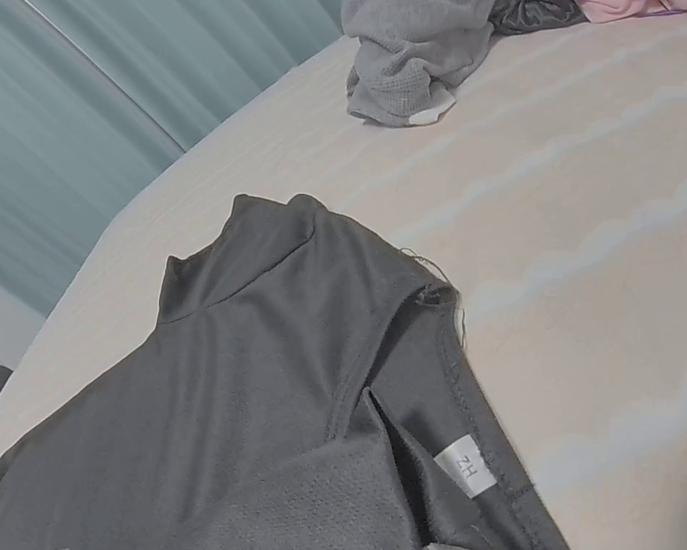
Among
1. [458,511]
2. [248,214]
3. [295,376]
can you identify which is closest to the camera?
[458,511]

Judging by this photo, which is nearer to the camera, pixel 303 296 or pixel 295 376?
pixel 295 376

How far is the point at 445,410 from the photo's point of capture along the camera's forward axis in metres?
0.135

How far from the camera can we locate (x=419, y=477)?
0.346ft

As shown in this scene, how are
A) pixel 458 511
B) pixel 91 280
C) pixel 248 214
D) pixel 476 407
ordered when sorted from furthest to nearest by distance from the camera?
pixel 91 280 > pixel 248 214 > pixel 476 407 > pixel 458 511

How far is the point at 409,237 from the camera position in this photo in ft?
0.759

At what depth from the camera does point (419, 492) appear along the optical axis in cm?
10.4

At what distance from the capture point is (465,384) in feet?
0.455

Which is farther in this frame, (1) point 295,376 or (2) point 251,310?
(2) point 251,310

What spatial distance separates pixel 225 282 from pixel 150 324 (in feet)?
0.410

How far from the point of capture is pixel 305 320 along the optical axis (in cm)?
20.7

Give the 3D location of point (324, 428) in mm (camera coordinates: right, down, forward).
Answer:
(-6, 62, 148)

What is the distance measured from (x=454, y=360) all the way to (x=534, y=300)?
0.044m

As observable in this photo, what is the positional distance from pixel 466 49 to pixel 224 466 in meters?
0.425

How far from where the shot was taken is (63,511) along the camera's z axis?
199 millimetres

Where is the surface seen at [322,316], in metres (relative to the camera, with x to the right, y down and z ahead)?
(-0.011, 0.022, 0.201)

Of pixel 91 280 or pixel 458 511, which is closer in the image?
pixel 458 511

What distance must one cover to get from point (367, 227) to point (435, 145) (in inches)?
3.63

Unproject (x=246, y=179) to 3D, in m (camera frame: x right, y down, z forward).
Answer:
(-0.127, -0.134, 0.511)

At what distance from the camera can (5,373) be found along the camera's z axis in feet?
5.367

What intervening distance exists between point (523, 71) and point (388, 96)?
12.0 centimetres

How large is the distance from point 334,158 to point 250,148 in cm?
30.3

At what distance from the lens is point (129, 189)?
5.375 feet
